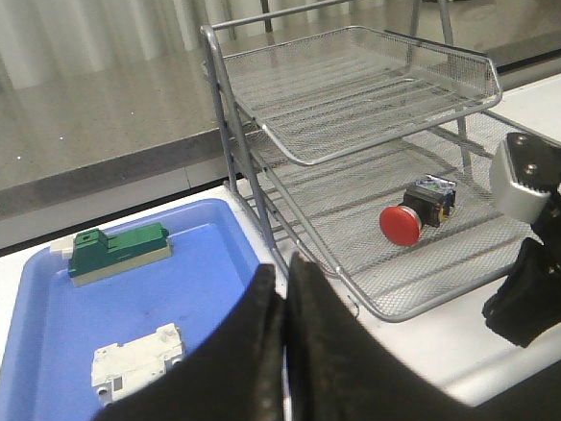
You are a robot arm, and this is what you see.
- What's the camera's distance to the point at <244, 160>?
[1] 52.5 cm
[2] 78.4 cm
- 1
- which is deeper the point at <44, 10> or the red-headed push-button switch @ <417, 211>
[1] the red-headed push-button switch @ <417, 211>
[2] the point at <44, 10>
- 2
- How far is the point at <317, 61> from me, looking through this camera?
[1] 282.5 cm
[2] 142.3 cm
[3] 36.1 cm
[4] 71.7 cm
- 4
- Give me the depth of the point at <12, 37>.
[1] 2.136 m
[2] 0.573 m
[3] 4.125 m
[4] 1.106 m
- 4
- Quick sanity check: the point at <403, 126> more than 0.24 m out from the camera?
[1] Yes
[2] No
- 1
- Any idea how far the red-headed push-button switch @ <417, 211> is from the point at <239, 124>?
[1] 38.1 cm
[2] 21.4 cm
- 2
